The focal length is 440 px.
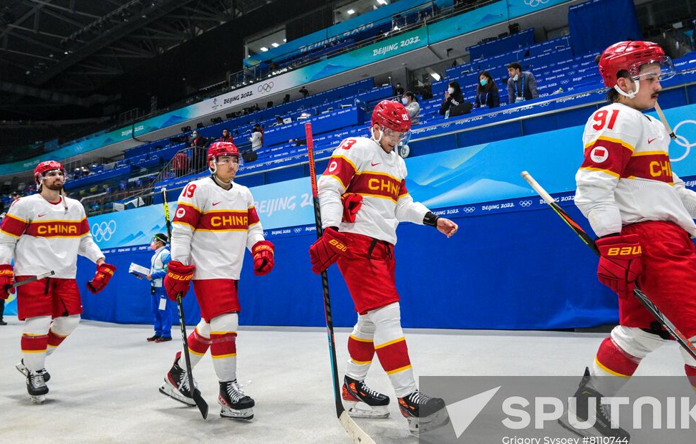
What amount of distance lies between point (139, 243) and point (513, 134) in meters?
8.08

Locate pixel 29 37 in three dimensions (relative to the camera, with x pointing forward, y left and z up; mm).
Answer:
(26325, 17925, 10532)

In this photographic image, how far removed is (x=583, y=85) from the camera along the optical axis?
8795 millimetres

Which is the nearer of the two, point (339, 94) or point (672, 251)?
point (672, 251)

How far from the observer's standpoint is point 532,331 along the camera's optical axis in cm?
541

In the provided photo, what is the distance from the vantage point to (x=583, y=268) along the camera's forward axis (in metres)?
5.09

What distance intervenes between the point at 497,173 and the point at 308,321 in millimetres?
3980

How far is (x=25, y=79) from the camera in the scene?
31649mm

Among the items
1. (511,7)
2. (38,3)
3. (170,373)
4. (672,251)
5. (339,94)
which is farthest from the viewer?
(38,3)

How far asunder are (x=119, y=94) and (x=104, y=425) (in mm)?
36487

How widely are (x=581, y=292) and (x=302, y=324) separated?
14.6 feet

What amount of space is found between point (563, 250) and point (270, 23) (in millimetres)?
24661

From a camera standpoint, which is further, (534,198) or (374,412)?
(534,198)

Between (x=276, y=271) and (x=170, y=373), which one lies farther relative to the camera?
(x=276, y=271)

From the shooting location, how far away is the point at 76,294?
4308mm

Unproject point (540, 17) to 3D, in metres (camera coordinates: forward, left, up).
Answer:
(14.17, -6.50, 6.89)

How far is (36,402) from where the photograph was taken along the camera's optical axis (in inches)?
151

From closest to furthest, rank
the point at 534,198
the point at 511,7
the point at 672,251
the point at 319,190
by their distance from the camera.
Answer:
the point at 672,251
the point at 319,190
the point at 534,198
the point at 511,7

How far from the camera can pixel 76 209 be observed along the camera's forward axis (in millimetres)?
4456

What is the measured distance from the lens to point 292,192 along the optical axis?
24.9 feet

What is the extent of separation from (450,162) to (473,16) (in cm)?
1147

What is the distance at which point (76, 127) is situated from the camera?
3544 centimetres

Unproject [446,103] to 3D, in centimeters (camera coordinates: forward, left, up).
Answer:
(848, -195, 233)
